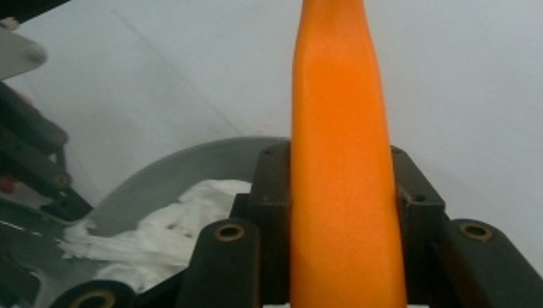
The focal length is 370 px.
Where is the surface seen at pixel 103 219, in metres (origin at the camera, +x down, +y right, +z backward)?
(0.033, -0.083, -0.189)

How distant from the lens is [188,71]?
11.43 inches

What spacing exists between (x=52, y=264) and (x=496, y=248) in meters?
0.188

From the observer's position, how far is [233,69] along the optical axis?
28.3 cm

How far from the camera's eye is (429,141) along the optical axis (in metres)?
0.218

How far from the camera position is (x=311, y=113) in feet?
0.287

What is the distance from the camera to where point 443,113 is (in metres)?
0.228

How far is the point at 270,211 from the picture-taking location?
77 millimetres

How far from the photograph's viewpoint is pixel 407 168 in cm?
8.9

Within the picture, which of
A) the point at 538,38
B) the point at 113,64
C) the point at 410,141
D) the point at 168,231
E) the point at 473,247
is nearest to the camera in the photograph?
the point at 473,247

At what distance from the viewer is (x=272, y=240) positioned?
78 mm

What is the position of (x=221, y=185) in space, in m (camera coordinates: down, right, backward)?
(0.017, -0.027, -0.203)

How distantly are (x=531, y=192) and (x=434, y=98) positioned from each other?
0.081 metres

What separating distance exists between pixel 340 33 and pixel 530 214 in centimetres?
15.9

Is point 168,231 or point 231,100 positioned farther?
point 231,100

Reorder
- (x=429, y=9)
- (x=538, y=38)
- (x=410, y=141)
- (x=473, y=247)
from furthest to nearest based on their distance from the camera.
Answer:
(x=429, y=9) > (x=538, y=38) > (x=410, y=141) > (x=473, y=247)

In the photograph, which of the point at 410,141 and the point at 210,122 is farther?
the point at 210,122

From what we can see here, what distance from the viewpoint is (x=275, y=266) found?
0.257ft

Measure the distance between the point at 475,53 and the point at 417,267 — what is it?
228 mm

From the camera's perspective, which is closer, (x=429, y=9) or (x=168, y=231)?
(x=168, y=231)

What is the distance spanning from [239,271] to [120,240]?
13.9 centimetres

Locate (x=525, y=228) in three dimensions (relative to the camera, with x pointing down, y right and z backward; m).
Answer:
(0.038, 0.129, -0.180)
